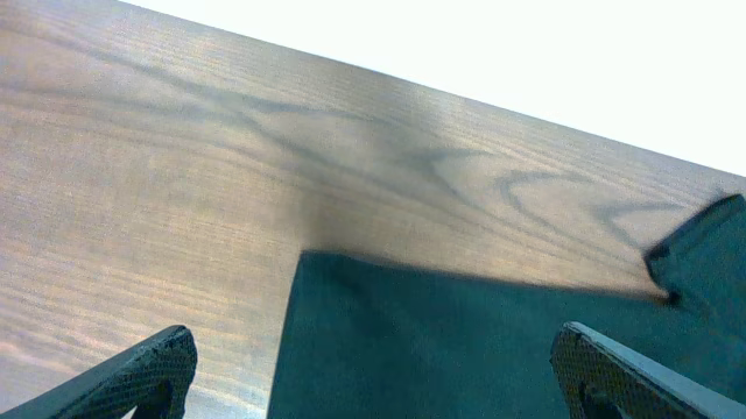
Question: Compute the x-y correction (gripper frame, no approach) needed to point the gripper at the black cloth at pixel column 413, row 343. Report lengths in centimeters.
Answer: Move 3 cm to the right and 17 cm down.

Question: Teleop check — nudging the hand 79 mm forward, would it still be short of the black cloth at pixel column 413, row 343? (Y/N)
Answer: Y.

